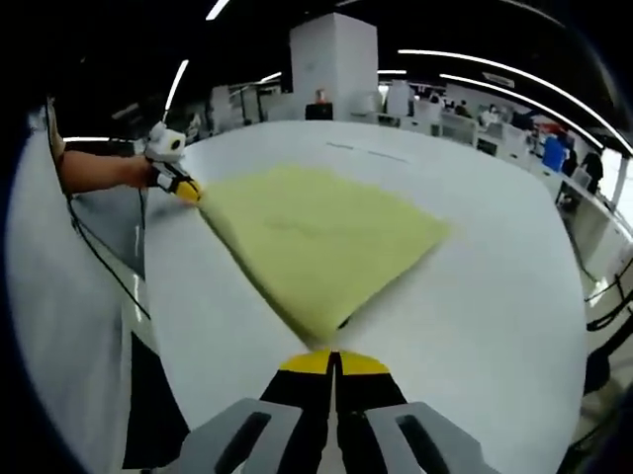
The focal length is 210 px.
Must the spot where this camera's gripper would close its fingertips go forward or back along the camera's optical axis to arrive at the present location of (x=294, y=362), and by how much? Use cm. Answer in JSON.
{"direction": "back", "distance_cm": 3.7}

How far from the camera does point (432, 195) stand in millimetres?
308

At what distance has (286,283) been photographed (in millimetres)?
169

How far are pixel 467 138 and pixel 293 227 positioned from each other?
2.310 meters

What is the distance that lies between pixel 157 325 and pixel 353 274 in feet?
0.623

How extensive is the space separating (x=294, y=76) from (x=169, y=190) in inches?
138.85

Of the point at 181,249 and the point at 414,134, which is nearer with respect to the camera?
the point at 181,249

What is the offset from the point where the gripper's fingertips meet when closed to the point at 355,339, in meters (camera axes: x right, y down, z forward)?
(0.010, 0.006, 0.010)

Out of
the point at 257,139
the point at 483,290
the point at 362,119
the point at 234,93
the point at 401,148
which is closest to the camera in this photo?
the point at 483,290

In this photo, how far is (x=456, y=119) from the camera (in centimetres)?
154.9

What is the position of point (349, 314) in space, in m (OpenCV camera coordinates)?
(0.017, 0.045, 0.145)

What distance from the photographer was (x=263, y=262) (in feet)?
0.639

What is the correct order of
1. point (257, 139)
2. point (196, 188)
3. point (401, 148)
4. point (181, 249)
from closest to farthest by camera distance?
point (181, 249), point (196, 188), point (401, 148), point (257, 139)

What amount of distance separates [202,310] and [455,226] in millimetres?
304

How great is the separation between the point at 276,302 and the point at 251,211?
0.156 meters

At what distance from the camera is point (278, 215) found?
254 millimetres

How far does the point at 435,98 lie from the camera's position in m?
3.159

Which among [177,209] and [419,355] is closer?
[419,355]

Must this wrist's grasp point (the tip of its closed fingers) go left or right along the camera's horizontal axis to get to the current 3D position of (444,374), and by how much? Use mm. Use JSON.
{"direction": "right", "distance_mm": 69}

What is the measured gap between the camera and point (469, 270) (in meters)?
0.178

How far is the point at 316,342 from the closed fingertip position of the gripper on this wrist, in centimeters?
2.2

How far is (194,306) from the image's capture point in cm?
16.2

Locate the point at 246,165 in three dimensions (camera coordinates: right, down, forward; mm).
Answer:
(-207, -227, 491)

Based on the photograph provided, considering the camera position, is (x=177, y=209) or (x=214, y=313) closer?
(x=214, y=313)

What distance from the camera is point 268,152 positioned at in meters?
0.588

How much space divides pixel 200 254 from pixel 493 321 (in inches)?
12.31

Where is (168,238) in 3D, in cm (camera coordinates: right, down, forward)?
(-24.0, -2.0, 25.5)
